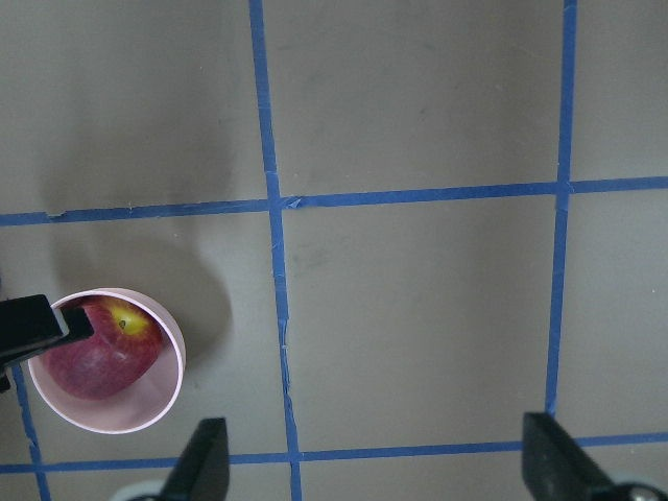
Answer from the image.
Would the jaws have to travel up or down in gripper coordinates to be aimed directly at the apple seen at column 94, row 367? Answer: down
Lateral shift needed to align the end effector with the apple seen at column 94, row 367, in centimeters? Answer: left: 19.7 cm
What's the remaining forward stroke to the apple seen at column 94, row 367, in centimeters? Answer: 20.3 cm
